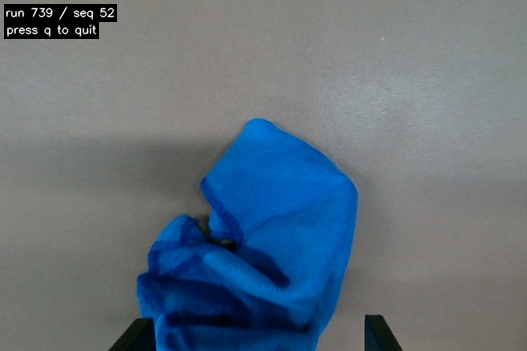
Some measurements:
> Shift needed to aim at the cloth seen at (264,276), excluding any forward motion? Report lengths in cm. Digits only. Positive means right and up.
[+0.2, +1.8]
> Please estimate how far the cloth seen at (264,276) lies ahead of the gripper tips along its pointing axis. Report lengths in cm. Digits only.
1.2
